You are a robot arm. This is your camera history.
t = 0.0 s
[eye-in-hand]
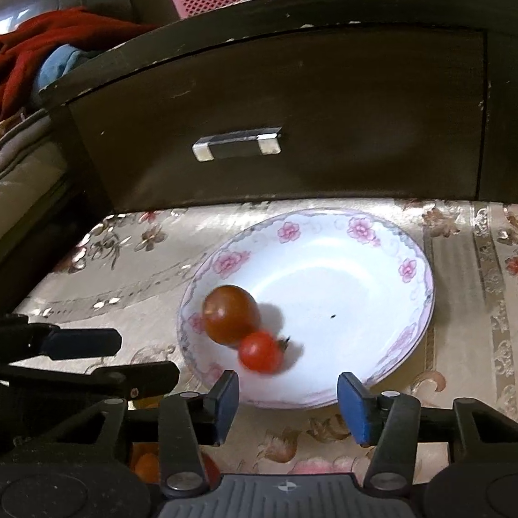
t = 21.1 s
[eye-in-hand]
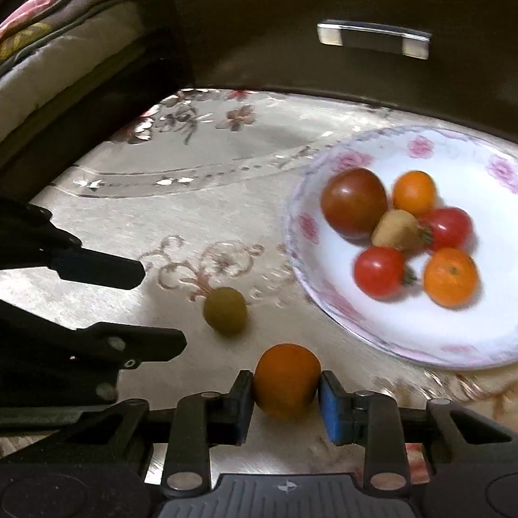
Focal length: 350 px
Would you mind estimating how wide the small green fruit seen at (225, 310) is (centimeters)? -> Approx. 2.5 centimeters.
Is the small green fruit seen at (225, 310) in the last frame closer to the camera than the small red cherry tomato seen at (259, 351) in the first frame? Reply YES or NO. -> YES.
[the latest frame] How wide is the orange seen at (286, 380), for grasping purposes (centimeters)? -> Approx. 2.5 centimeters.
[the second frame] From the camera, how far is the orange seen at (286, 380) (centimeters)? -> Approx. 12.4 centimeters.
